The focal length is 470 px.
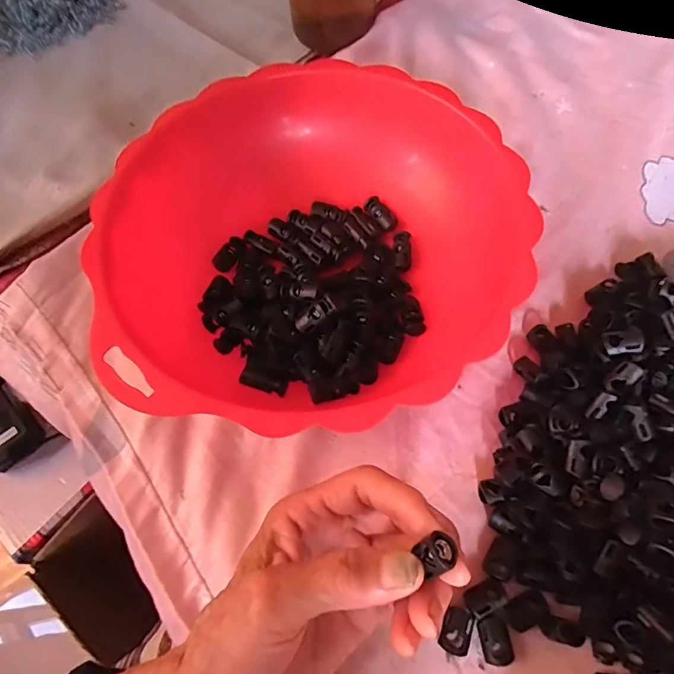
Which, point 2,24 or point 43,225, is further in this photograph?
point 2,24

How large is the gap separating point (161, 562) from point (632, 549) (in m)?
0.24

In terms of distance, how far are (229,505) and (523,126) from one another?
1.158 ft

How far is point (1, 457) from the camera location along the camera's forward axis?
58.1 cm

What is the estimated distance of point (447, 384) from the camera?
0.733 feet

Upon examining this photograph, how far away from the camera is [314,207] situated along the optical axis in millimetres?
344

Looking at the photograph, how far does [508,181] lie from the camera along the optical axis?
27.4 centimetres

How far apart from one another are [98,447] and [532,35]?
0.48 meters

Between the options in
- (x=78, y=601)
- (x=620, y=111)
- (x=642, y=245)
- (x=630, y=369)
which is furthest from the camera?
(x=78, y=601)

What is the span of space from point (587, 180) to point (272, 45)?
1.025ft

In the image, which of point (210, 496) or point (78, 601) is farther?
point (78, 601)

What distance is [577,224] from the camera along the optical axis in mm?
336

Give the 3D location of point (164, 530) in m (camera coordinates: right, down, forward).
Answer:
(-0.098, 0.109, 0.268)

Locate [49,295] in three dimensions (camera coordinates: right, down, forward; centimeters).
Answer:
(-19.9, -2.9, 32.9)

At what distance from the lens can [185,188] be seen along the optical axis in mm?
307

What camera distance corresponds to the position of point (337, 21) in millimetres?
409

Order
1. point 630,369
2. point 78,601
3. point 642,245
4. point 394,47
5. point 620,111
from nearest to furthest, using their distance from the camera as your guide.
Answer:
point 630,369
point 642,245
point 620,111
point 394,47
point 78,601

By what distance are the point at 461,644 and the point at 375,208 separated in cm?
26.5

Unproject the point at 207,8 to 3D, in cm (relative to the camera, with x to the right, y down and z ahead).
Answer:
(-12.6, -32.0, 46.2)

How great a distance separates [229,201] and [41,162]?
0.560ft

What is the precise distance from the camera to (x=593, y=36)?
41.4 cm

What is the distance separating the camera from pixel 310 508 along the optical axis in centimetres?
21.4
